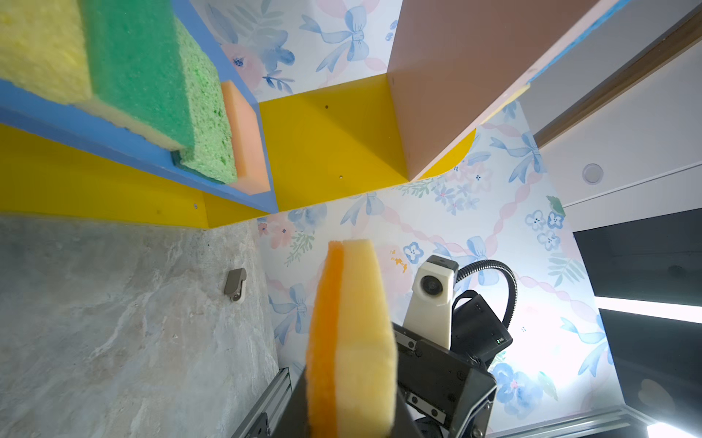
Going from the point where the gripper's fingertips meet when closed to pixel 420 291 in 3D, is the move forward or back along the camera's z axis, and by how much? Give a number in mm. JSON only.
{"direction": "forward", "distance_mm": 156}

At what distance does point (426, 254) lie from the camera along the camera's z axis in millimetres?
771

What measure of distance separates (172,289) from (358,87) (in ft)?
1.456

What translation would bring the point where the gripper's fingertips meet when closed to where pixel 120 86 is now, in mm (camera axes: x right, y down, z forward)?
(-117, -119, 35)

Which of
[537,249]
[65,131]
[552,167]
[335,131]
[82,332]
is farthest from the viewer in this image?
[552,167]

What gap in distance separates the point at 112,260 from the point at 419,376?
1.134 feet

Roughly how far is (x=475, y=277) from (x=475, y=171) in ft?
1.053

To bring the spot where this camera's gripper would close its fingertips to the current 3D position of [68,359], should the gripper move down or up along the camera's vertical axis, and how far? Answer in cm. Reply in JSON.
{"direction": "down", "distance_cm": 5.9}

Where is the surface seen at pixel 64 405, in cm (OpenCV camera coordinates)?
(-23.7, 14.2, 20.6)

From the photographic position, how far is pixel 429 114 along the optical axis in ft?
1.036

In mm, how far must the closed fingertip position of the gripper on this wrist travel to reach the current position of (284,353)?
759

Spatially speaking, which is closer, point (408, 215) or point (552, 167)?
point (408, 215)

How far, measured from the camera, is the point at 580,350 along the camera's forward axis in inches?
27.83

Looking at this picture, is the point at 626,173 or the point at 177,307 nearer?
the point at 177,307

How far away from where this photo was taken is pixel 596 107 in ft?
5.070

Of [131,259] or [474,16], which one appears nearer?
[474,16]

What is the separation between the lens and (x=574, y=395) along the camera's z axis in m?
0.697

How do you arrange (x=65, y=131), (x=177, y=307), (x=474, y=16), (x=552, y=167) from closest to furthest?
(x=65, y=131) → (x=474, y=16) → (x=177, y=307) → (x=552, y=167)

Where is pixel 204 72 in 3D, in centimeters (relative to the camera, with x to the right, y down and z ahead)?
(-13.0, -13.2, 22.7)

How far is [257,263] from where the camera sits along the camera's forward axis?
683 millimetres

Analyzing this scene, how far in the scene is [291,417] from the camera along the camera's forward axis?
0.224ft

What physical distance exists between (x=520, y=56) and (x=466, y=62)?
6.7 centimetres

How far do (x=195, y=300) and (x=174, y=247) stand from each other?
8.8 cm

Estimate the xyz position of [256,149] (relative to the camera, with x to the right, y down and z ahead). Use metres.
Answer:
(-0.108, -0.086, 0.297)

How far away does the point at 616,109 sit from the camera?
4.823ft

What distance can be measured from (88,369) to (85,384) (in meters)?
0.012

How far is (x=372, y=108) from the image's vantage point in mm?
462
